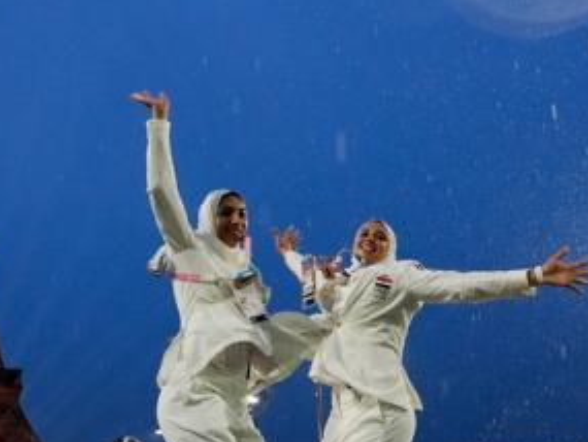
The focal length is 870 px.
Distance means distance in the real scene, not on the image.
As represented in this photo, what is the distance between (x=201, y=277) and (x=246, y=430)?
2.64 feet

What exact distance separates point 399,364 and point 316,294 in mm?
718

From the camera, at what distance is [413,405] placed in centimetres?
479

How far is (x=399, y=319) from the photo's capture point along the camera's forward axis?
16.4 ft

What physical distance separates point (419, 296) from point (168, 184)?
156 cm

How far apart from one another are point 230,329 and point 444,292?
1.30 m

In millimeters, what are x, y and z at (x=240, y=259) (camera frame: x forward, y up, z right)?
(4650, -208, -284)

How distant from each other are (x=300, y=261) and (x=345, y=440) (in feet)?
5.56

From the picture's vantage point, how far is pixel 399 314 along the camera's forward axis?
4.98 m

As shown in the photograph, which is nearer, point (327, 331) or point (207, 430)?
point (207, 430)

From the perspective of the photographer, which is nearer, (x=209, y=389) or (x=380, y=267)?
(x=209, y=389)

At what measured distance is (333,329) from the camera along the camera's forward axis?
5.02 meters

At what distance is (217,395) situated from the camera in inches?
167

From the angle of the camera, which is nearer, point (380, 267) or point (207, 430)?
point (207, 430)

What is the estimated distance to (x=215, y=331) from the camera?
166 inches

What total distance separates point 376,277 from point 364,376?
56cm

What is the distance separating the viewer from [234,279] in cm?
447

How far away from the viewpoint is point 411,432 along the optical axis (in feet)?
15.4

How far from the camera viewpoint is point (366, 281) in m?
4.96

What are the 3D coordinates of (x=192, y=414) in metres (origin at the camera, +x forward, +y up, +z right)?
(4.16, -0.93, -0.48)

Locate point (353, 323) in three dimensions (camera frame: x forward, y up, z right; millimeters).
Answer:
(4952, -586, 341)
